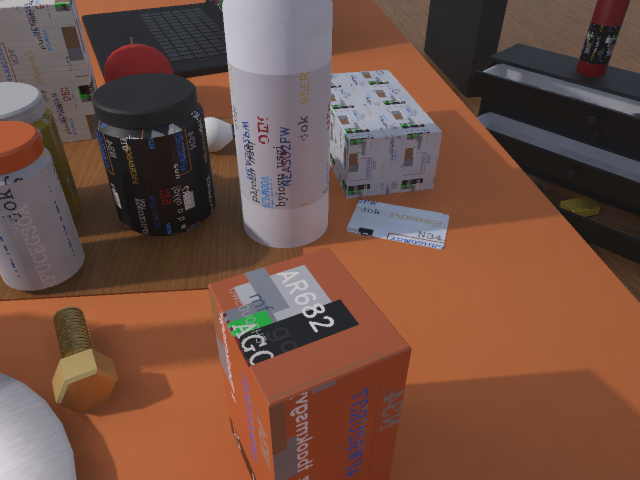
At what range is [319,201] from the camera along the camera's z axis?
1.445 feet

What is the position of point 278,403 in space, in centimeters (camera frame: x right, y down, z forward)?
(-1.5, 6.0, 19.5)

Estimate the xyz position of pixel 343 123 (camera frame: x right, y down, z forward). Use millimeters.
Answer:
(22, -110, 502)

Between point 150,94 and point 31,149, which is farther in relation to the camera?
point 150,94

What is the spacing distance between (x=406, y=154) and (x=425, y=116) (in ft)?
0.158

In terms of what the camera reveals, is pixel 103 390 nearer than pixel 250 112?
Yes

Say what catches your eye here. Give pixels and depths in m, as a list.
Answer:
- bolt (80, 364): 0.316 m

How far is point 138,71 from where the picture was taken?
619mm

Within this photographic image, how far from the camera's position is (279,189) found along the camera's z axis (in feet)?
1.363

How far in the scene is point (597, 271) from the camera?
0.434 m

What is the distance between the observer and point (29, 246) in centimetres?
37.7

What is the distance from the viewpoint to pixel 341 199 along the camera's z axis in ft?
1.688

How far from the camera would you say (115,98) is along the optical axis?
409mm

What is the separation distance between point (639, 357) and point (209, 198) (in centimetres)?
35.4

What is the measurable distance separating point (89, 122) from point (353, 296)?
472 mm

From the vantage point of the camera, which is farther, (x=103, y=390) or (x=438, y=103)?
(x=438, y=103)

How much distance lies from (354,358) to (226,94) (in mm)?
574

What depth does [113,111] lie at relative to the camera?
0.393m
